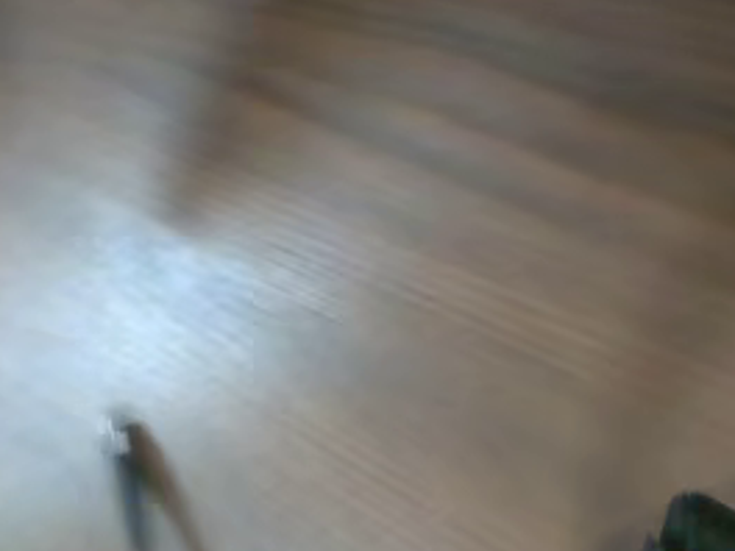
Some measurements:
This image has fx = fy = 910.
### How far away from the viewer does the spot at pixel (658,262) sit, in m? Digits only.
0.152

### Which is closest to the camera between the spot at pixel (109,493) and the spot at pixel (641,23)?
spot at pixel (641,23)

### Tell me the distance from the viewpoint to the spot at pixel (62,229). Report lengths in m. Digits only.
0.243

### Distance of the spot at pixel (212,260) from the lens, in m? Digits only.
0.211

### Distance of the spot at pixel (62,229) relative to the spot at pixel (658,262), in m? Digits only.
0.159

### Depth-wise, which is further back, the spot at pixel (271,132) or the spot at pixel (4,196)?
spot at pixel (4,196)

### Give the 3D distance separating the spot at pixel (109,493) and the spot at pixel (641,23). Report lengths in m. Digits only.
0.198

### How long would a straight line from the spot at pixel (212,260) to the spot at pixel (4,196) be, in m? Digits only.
0.086

